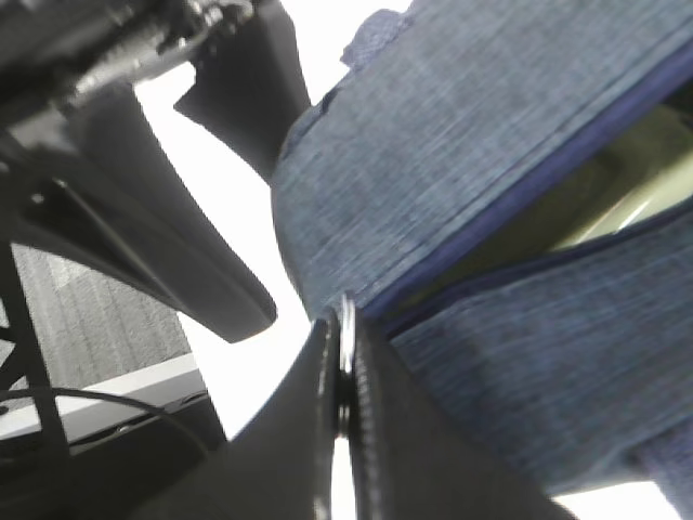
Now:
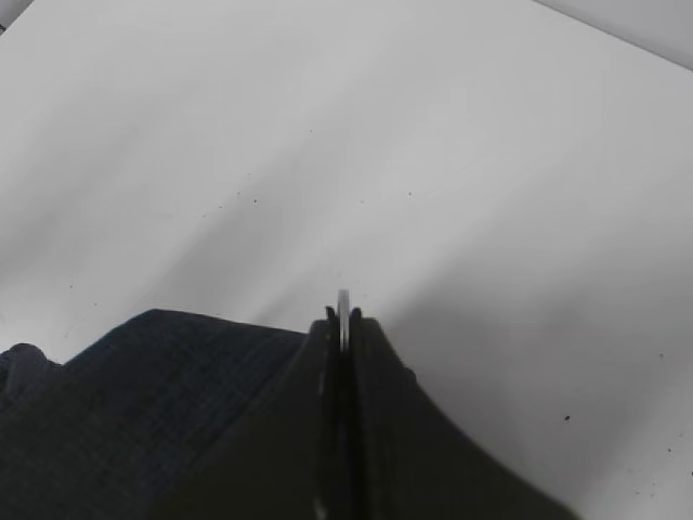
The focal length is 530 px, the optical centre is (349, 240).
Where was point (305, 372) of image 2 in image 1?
on the gripper
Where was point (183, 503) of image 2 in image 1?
on the gripper
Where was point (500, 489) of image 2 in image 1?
on the gripper
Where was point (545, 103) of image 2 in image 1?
out of view
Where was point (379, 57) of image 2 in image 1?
out of view
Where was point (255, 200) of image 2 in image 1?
out of view
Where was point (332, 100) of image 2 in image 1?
out of view
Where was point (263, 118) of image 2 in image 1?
out of view
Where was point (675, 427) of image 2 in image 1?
out of view
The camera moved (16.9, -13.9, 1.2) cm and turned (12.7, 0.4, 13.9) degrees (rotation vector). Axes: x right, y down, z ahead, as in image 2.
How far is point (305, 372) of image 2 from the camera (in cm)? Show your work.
Same point in image 1: it moves with the camera, so can't triangulate
Depth ≈ 9.2 cm
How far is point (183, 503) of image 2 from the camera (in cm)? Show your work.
Same point in image 1: it moves with the camera, so can't triangulate
Depth ≈ 5.9 cm
